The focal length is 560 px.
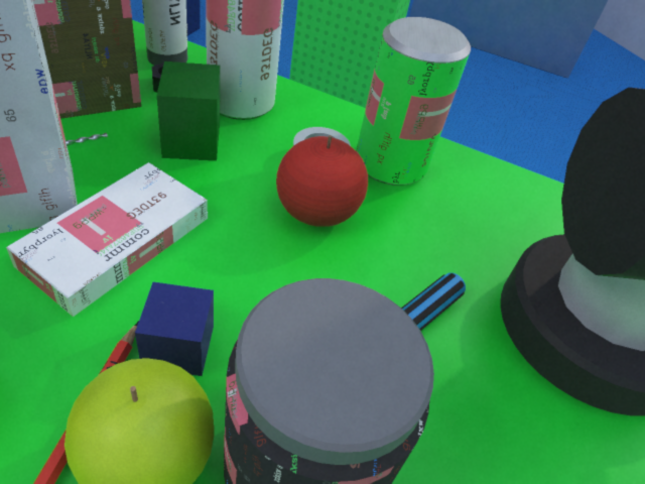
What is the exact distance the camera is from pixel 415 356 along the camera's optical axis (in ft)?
0.738

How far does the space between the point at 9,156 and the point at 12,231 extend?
0.068m

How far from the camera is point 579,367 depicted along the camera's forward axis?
0.343 metres

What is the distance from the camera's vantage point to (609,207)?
0.307 meters

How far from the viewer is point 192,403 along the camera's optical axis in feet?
0.855

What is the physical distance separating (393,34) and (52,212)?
280 mm

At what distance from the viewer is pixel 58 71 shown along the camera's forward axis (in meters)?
0.456

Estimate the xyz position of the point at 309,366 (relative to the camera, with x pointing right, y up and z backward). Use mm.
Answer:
(-5, -48, -214)

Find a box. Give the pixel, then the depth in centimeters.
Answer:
[108, 237], 37.1 centimeters

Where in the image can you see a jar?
(325, 387)

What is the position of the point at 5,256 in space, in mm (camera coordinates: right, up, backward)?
(-221, -10, -373)

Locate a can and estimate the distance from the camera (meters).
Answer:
[410, 98], 0.422 meters

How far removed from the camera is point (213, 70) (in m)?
0.462

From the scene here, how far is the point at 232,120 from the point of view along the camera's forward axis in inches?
20.50

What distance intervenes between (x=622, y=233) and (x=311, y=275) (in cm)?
19.5

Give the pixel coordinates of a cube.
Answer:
[176, 326]

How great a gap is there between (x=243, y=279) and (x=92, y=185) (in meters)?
0.154

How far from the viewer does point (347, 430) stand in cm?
19.9
